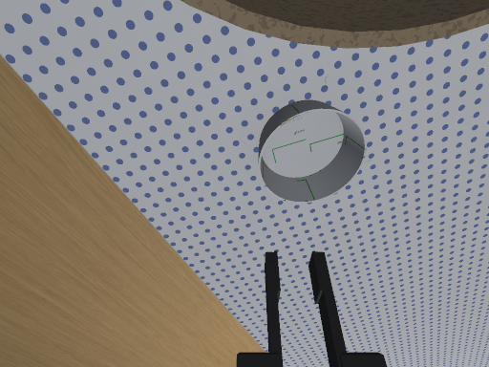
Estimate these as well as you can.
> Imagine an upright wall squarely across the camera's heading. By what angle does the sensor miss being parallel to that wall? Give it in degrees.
Around 53 degrees
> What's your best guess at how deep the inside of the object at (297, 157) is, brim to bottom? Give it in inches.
Around 1 inch
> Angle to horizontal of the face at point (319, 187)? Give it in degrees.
Around 80 degrees
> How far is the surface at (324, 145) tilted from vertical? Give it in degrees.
Around 90 degrees
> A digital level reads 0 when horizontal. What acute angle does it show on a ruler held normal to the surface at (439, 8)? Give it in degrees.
Around 4 degrees
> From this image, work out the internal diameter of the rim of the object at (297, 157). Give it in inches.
Around 3 inches
